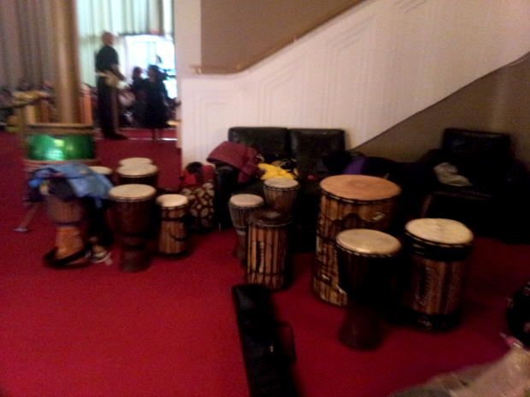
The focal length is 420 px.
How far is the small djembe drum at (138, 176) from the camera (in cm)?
346.5
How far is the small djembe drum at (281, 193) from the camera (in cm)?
332.4
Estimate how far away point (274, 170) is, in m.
3.904
